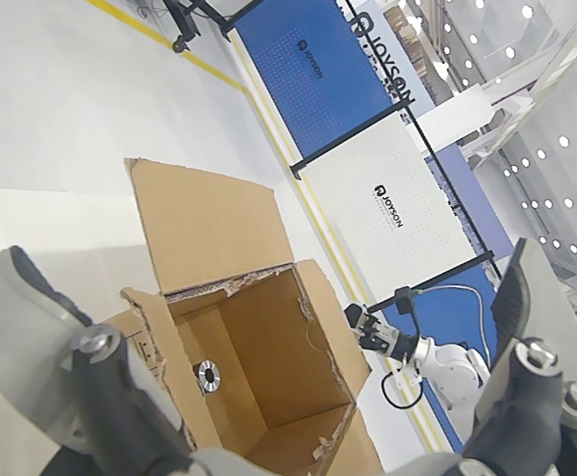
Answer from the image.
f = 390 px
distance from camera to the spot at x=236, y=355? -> Depth: 0.642 m.
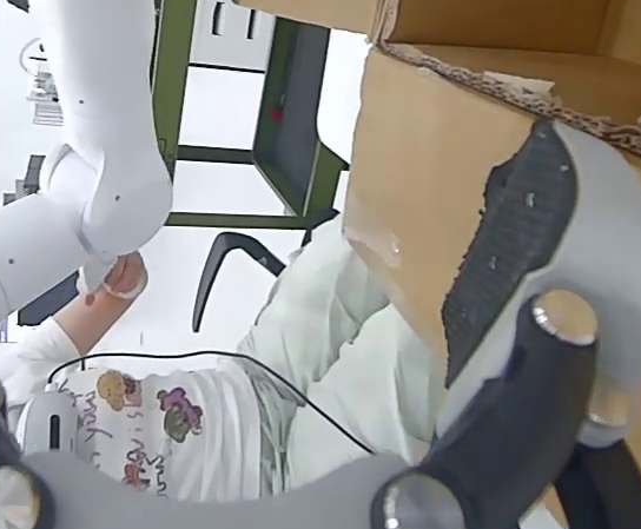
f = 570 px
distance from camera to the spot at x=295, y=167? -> Depth: 1.209 m.
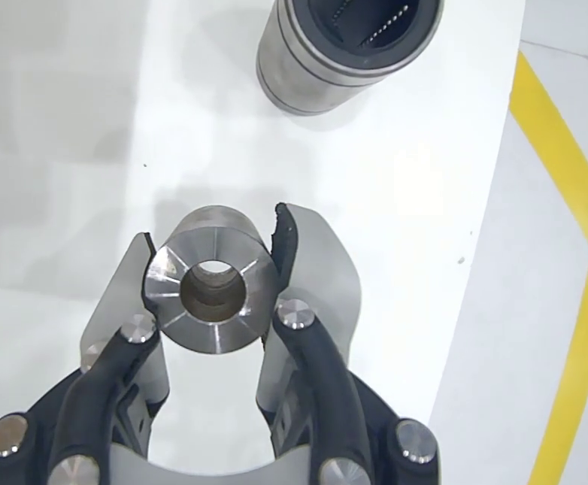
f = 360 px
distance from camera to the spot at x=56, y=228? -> Depth: 0.165 m.
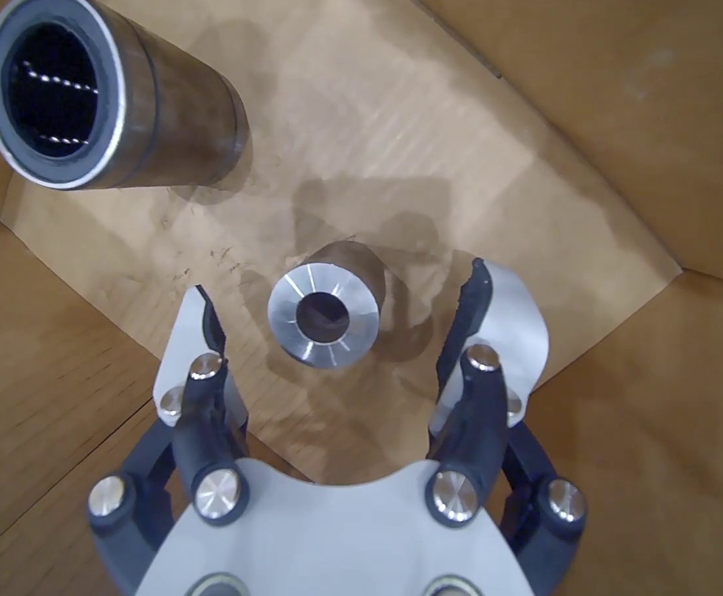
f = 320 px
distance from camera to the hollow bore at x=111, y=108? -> Depth: 0.069 m.
